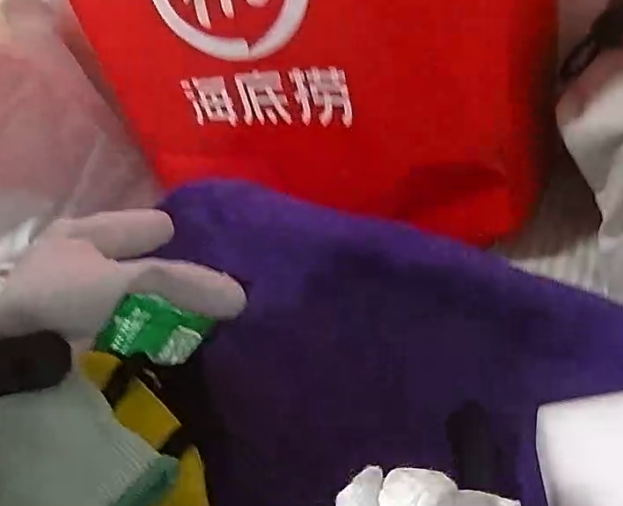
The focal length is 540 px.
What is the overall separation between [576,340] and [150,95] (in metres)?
0.25

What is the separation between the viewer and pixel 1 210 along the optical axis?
0.32 meters

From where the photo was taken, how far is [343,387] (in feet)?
0.74

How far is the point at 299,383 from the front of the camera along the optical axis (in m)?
0.23

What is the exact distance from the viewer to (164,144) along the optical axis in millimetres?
318

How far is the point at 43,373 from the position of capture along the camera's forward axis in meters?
0.16

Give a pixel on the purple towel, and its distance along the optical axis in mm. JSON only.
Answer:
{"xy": [380, 337], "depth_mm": 239}

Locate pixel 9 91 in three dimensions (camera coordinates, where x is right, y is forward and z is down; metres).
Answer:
(-0.190, 0.296, -0.115)

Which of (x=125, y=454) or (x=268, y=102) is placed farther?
(x=268, y=102)

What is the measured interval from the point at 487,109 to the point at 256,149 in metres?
0.12

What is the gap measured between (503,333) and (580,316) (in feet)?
0.11

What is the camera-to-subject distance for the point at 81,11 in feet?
0.86

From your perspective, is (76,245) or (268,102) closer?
(76,245)

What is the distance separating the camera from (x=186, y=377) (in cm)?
25.2

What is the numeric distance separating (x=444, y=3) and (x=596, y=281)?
0.15 m

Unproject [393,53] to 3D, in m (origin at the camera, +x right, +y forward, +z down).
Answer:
(0.029, 0.206, -0.082)

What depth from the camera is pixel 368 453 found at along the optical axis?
200 millimetres

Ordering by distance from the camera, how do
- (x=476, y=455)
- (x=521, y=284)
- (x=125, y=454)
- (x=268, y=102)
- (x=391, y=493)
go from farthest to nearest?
(x=268, y=102), (x=521, y=284), (x=476, y=455), (x=125, y=454), (x=391, y=493)
